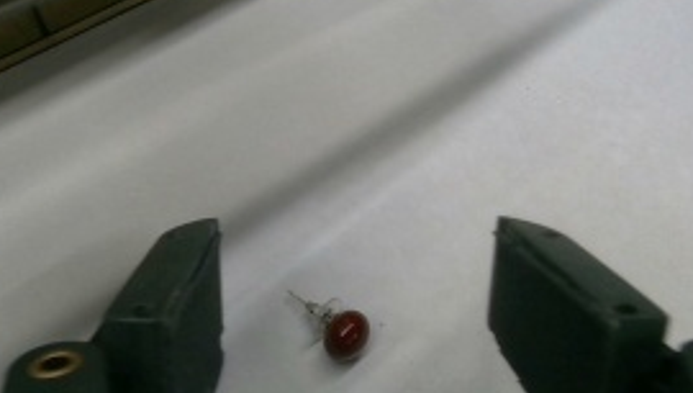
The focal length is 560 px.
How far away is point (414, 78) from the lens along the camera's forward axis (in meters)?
0.16

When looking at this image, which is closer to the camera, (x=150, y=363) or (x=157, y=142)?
(x=150, y=363)

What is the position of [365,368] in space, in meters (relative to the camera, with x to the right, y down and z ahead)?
(0.004, 0.038, 0.121)

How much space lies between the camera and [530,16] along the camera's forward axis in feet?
0.60

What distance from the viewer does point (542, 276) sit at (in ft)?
0.27

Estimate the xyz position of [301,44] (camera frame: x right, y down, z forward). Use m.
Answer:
(-0.013, -0.044, 0.163)

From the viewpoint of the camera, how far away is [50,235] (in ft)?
0.41

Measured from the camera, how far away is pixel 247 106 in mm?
150

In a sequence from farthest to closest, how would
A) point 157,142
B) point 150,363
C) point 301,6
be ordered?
1. point 301,6
2. point 157,142
3. point 150,363

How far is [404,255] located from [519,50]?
8.0 cm

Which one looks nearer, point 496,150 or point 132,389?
point 132,389

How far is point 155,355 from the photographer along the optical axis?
0.211 ft

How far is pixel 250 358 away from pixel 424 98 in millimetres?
87

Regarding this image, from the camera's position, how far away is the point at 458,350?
0.13 meters

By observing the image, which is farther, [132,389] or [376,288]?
[376,288]

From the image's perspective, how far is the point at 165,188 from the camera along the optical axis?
134mm

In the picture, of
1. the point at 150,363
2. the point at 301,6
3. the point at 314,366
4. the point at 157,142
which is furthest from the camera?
the point at 301,6

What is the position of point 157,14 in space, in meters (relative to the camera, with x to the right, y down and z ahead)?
(-0.055, -0.053, 0.161)

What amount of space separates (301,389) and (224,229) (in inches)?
1.63

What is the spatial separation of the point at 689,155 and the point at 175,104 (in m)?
0.14

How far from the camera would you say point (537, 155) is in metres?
0.16

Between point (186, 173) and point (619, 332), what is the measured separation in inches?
4.03

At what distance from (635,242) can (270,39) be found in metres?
0.11
